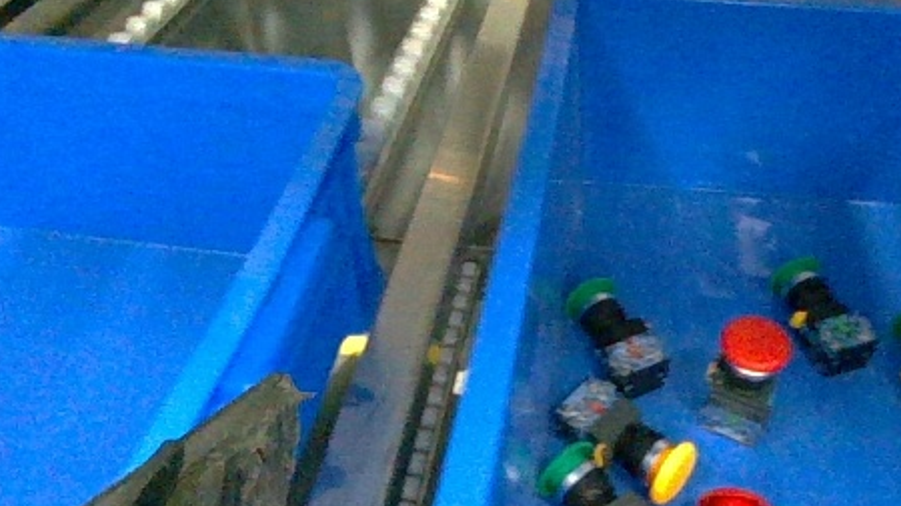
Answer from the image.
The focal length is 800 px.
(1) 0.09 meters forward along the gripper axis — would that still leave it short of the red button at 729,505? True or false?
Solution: true
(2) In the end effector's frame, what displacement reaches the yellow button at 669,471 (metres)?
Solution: right: 0.052 meters, then down: 0.236 meters, then forward: 0.211 meters
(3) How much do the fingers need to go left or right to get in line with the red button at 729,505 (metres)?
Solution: right: 0.080 meters
